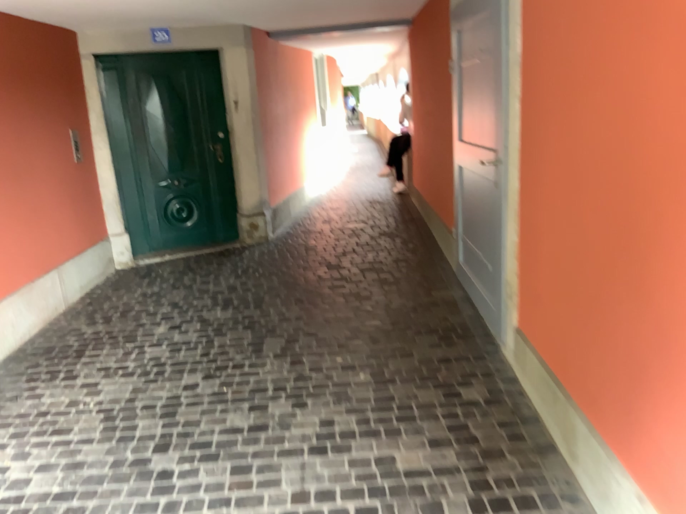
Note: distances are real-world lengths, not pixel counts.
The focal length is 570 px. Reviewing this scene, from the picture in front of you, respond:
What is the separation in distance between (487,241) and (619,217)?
166cm

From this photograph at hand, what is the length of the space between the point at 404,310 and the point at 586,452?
1.97 metres

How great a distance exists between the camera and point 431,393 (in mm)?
2863

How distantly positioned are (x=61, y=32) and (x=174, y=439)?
329cm

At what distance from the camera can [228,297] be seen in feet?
14.9

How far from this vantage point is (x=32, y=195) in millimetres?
3945

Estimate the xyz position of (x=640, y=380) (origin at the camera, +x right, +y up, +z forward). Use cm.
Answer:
(89, -36, 168)

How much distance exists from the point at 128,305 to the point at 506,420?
308 centimetres

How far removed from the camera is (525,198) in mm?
2701

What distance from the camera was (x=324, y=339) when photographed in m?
3.58

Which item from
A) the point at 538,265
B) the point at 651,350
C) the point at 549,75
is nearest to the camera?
the point at 651,350

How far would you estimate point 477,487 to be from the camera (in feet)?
7.13

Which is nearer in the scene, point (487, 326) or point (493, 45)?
point (493, 45)

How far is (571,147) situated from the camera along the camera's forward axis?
2.11m

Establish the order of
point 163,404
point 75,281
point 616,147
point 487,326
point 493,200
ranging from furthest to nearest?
1. point 75,281
2. point 487,326
3. point 493,200
4. point 163,404
5. point 616,147

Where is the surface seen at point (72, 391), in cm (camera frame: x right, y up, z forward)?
(-145, -73, 316)

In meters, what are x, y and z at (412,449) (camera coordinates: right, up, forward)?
(0.32, -0.81, 2.43)

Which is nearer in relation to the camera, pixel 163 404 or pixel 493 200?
pixel 163 404

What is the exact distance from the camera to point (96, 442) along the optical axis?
2.64 metres

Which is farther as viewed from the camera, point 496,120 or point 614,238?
point 496,120

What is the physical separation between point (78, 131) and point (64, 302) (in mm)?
1434

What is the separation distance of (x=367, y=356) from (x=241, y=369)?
72 centimetres

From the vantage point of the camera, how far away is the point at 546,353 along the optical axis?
2.54 m
